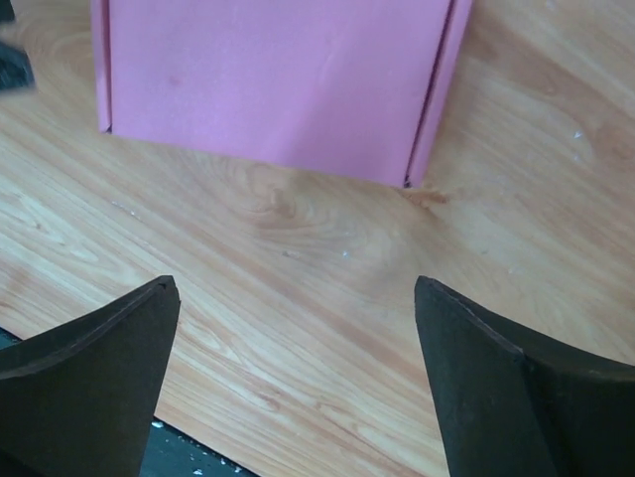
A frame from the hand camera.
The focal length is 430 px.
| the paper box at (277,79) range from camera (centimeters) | 15.1 |
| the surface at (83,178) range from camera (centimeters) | 20.2 |
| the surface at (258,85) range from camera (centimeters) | 15.2 |
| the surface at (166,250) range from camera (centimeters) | 21.2 |
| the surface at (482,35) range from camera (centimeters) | 16.1 |
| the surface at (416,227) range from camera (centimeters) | 19.4 |
